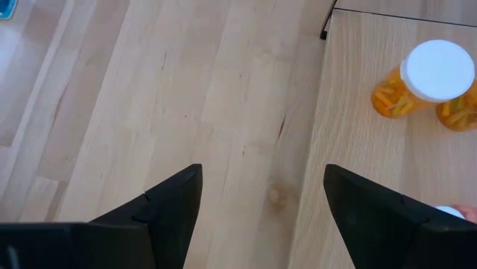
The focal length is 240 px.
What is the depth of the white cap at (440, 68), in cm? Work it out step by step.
Real span ≈ 4.8 cm
Edge pixels: (415, 94), (462, 47)
Span in the image = √((462 − 415)² + (94 − 47)²) = 66 px
Distance = focal length × real span ÷ span in the image = 240 × 4.8 ÷ 66 = 17.5 cm
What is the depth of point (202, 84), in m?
0.304
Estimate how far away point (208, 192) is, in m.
0.280
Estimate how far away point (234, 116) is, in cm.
29.3
